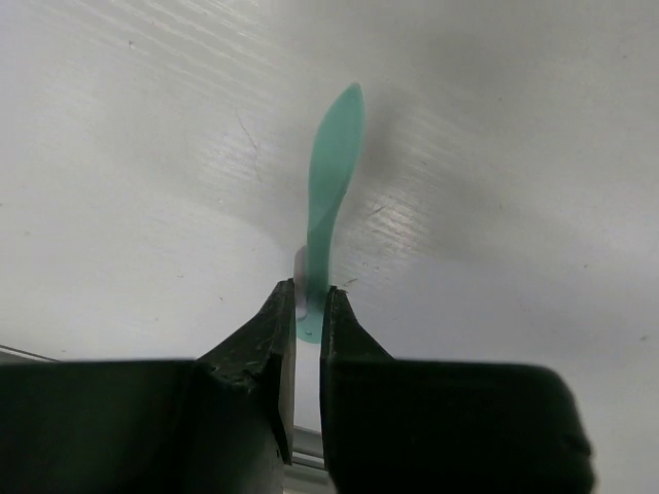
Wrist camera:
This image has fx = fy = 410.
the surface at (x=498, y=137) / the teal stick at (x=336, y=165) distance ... 5.7 cm
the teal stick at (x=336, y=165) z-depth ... 14.4 cm
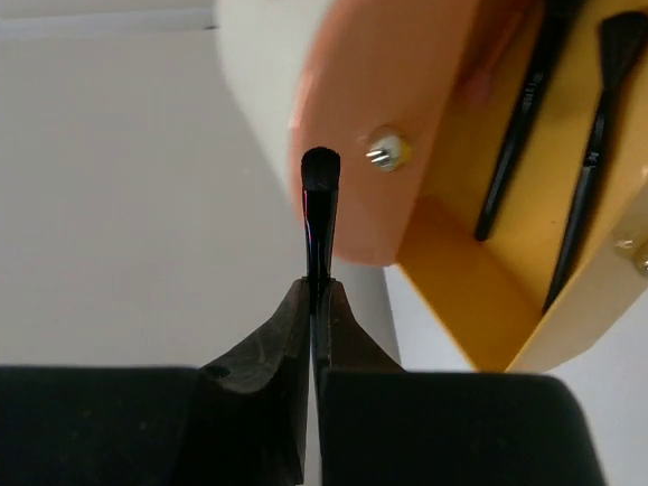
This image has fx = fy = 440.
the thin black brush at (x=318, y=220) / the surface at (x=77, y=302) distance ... 58.9 cm
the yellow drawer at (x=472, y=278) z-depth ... 30.1 cm
